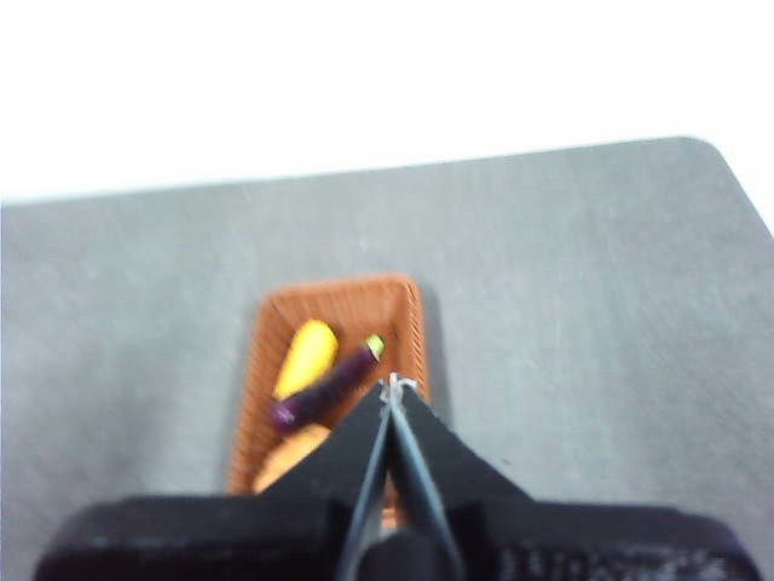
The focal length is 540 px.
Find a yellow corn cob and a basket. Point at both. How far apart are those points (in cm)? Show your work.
Yellow corn cob: at (310, 356), depth: about 59.6 cm
Basket: at (358, 308), depth: about 66.2 cm
Offset in the image plane: about 7.0 cm
Depth offset = 66.2 - 59.6 = 6.6 cm
Straight-line distance = sqrt(offset in the image plane^2 + depth offset^2) = sqrt(7.0^2 + 6.6^2) = 9.6 cm
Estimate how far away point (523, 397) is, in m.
0.595
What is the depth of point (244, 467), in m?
0.514
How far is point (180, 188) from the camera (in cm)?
91.3
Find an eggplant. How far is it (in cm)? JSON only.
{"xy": [307, 404], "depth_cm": 53.6}
